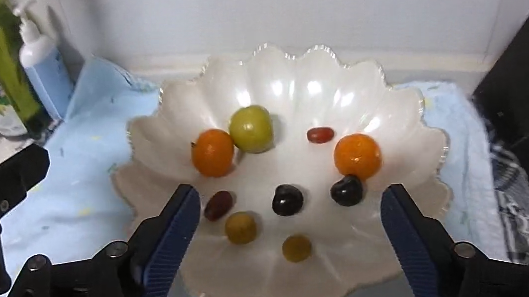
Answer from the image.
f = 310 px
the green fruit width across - 0.043 meters
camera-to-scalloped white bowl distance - 0.287 meters
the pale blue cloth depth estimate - 0.253 meters
